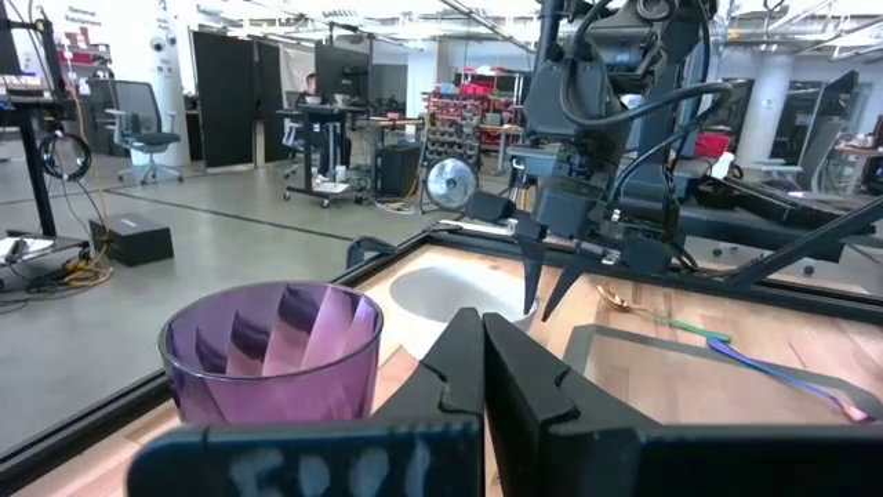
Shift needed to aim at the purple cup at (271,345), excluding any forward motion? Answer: 0.111 meters to the left, then 0.082 meters down
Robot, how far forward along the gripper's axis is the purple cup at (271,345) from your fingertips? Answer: 0.125 meters
